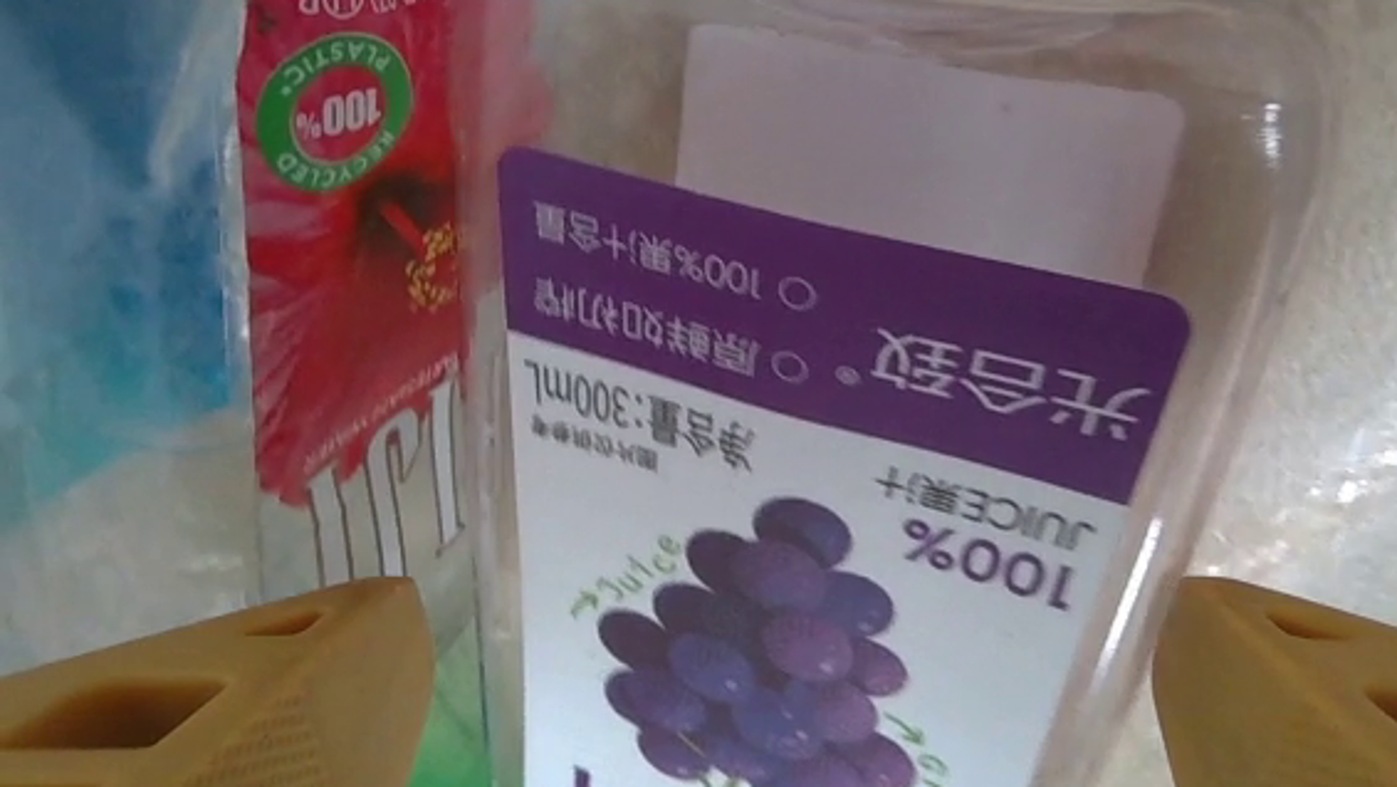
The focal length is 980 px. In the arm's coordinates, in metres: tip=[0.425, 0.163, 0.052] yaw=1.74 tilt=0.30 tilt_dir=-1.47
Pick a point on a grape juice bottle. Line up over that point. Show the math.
Grape juice bottle: at (841, 503)
Going straight down, the gripper lands at: (792, 625)
Error right in the image ≈ 0.006 m
Error up in the image ≈ 0.020 m
Image right, in the arm's axes = (cos(yaw), sin(yaw)) = (cos(1.74), sin(1.74)) = (-0.168, 0.986)
Image up, in the arm's axes = (-sin(yaw), cos(yaw)) = (-0.986, -0.168)
Move = error right × image right + error up × image up = 0.006 × (-0.168, 0.986) + 0.020 × (-0.986, -0.168) = (-0.021, 0.003) m
Goal = tip + move = (0.425, 0.163) + (-0.021, 0.003) = (0.404, 0.166) m
Distance to move = √((-0.021)² + 0.003²) = 0.021 m
Lined up before moving (within 0.02 m)? 0.021 ≥ 0.02, so no
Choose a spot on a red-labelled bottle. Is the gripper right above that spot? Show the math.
Red-labelled bottle: at (359, 256)
Going straight down, the gripper lands at: (792, 625)
Error right in the image ≈ -0.036 m
Error up in the image ≈ 0.037 m
Image right, in the arm's axes = (cos(yaw), sin(yaw)) = (cos(1.74), sin(1.74)) = (-0.168, 0.986)
Image up, in the arm's axes = (-sin(yaw), cos(yaw)) = (-0.986, -0.168)
Move = error right × image right + error up × image up = -0.036 × (-0.168, 0.986) + 0.037 × (-0.986, -0.168) = (-0.030, -0.042) m
Goal = tip + move = (0.425, 0.163) + (-0.030, -0.042) = (0.395, 0.121) m
Distance to move = √((-0.030)² + (-0.042)²) = 0.052 m
Lined up (within 0.02 m)? 0.052 ≥ 0.02, so no
